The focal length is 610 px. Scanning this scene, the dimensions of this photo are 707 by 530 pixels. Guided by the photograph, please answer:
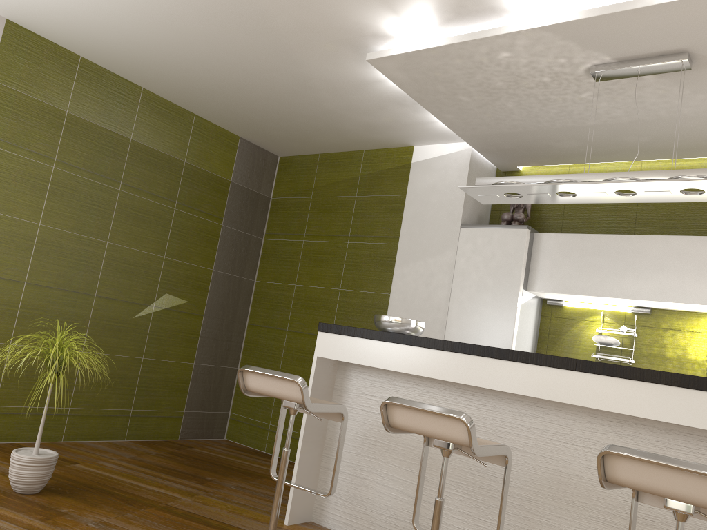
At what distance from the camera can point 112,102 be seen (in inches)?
182

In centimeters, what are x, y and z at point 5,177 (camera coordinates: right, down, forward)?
(-230, -58, 406)

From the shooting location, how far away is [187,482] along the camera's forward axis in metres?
3.93

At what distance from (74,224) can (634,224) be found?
13.2 feet

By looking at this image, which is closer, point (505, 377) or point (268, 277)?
point (505, 377)

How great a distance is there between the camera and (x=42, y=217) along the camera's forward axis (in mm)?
4260

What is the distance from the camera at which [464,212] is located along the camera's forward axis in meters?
4.72

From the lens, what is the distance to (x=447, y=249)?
470cm

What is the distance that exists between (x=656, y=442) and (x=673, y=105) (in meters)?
1.95

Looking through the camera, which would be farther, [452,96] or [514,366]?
[452,96]

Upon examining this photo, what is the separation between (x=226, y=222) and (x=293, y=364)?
1419 mm

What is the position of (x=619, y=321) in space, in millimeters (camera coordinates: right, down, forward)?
(1868, 395, 4298)

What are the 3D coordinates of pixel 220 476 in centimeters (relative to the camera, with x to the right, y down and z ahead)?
(-92, 146, 423)

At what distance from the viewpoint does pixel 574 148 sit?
4.34 meters

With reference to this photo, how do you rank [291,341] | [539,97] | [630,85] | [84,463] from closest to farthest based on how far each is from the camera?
[630,85] → [539,97] → [84,463] → [291,341]

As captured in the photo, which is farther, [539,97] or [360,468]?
[539,97]

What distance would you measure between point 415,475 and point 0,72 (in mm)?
3625

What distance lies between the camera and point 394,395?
11.1 ft

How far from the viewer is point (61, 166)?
4.35 m

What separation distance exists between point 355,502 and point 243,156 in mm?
3421

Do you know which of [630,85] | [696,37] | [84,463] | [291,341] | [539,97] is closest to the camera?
[696,37]

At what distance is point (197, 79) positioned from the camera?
4485 millimetres

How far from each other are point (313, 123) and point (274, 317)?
1.80 meters
